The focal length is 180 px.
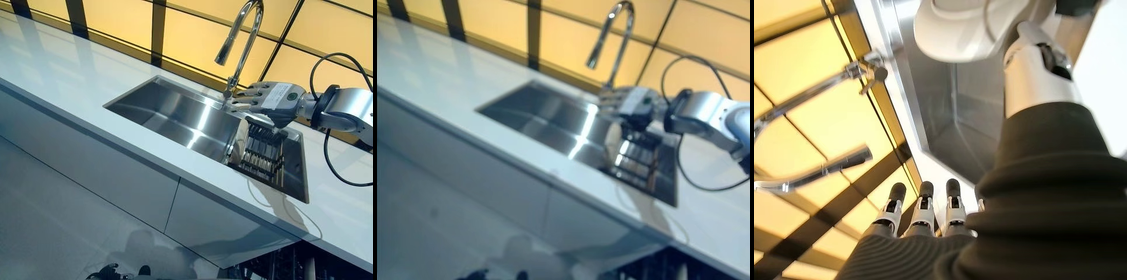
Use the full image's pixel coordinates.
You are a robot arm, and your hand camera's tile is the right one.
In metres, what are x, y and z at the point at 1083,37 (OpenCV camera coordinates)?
(0.155, -0.111, 0.190)

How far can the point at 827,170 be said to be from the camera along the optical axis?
0.981 feet

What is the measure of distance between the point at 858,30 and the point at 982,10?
40.2 cm

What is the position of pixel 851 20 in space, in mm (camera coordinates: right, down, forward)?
(-211, -300, 444)

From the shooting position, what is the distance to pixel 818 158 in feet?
1.82

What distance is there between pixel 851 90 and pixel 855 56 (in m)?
0.10

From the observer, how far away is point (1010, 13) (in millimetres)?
179

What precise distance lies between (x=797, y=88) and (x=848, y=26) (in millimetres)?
199

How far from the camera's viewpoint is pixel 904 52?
1.516ft

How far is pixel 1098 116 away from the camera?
22.5 centimetres

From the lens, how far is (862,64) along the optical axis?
0.43m

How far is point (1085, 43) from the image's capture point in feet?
0.62

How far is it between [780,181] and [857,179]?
0.45 m

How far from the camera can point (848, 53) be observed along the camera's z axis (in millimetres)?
479

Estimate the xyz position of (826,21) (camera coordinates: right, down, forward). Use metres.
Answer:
(-0.260, -0.281, 0.419)

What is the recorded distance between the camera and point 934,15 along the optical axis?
218mm
